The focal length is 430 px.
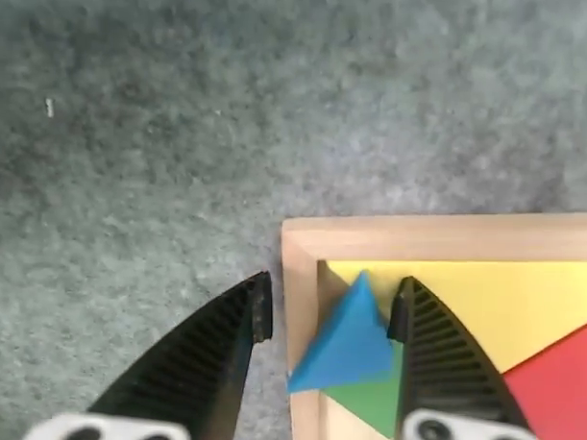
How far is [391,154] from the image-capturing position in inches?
4.57

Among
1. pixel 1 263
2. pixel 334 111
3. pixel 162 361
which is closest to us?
pixel 162 361

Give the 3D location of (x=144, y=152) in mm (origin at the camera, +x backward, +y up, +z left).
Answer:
(-119, 18, 40)

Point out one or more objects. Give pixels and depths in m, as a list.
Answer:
- square wooden tray [422,238]: 0.117 m

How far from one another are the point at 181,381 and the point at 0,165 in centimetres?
8.3

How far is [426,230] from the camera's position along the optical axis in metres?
0.116

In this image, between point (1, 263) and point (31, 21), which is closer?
point (31, 21)

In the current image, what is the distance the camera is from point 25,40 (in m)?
0.107

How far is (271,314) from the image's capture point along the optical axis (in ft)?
0.416

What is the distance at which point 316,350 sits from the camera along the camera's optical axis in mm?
131

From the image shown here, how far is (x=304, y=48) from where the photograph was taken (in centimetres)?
10.5

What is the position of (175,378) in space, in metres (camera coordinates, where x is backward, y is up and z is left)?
(-0.087, -0.032, 0.023)

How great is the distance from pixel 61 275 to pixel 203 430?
87 millimetres

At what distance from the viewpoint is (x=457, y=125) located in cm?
11.2

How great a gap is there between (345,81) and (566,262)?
7.8cm

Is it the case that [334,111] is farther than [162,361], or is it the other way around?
[334,111]

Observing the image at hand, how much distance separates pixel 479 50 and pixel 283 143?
2.09 inches

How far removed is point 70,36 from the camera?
106mm
